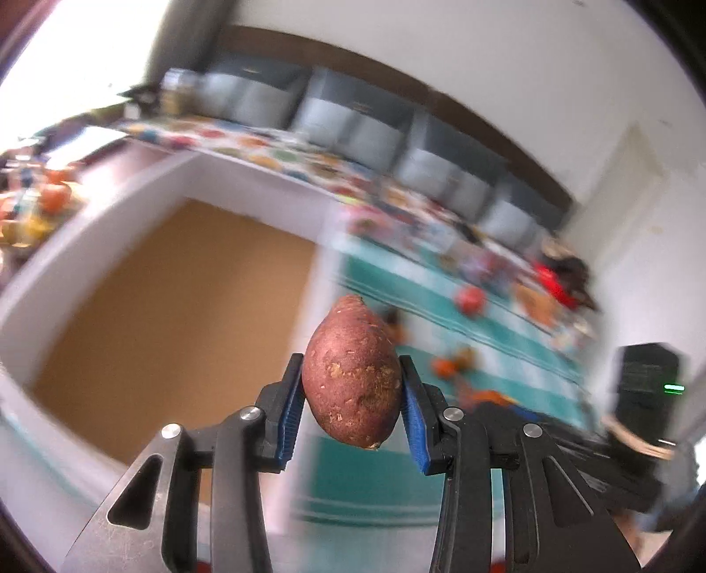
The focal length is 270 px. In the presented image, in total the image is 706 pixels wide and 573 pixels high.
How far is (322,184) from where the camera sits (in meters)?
0.903

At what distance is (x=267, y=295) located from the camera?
0.368 meters

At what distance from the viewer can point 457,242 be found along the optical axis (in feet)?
2.014

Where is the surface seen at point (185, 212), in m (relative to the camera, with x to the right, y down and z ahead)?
(-0.294, -0.142, 0.409)

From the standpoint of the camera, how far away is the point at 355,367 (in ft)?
0.316

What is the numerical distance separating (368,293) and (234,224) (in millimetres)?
268

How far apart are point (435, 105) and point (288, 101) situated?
788mm

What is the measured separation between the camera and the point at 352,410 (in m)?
0.091

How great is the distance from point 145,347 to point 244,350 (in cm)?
12.0

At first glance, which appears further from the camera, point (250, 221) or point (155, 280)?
point (250, 221)

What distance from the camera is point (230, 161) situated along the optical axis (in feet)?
1.318

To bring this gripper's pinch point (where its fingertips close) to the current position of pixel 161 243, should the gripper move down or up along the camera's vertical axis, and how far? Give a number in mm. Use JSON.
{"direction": "up", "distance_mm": 109}

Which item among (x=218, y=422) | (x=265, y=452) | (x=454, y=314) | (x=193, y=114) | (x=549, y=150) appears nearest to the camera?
(x=265, y=452)

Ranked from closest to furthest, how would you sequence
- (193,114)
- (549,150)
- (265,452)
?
(265,452)
(193,114)
(549,150)

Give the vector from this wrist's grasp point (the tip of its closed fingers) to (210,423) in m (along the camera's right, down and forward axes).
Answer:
(-0.137, 0.096, 0.090)

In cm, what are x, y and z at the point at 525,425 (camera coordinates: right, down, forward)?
(5.8, 4.4, 6.8)

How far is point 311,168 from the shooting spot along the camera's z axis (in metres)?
0.982

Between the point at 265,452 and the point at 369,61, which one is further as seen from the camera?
the point at 369,61

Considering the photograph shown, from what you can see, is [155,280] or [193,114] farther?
[193,114]

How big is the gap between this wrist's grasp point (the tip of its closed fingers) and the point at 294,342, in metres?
0.218

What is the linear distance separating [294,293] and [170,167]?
0.950ft

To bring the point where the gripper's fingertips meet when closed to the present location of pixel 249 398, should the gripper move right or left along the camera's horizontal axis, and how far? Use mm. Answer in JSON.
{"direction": "left", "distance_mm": 105}

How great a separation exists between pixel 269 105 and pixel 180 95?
47.1 cm

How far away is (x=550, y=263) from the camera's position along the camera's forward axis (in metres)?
1.370

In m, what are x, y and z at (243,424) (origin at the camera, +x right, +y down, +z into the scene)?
(-0.032, 0.040, 0.071)

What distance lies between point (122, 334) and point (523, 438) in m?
0.355

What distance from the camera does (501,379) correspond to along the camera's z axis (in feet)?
1.499
